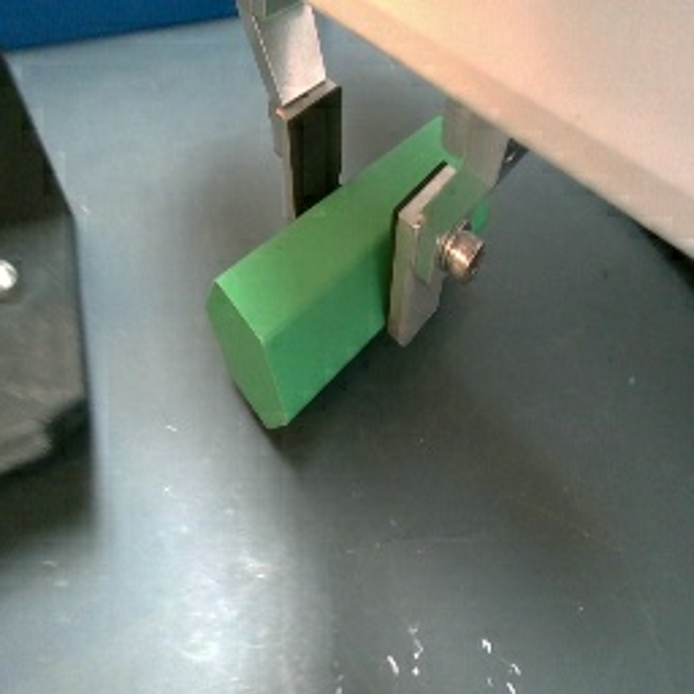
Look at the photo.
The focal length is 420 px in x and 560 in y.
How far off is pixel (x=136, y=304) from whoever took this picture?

16.5 centimetres

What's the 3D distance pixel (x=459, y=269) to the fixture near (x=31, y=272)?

15.7 centimetres

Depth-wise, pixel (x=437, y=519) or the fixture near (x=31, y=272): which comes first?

pixel (x=437, y=519)

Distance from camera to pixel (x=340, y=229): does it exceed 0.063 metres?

yes

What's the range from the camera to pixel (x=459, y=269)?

10.8 centimetres

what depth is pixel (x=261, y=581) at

12.4 centimetres

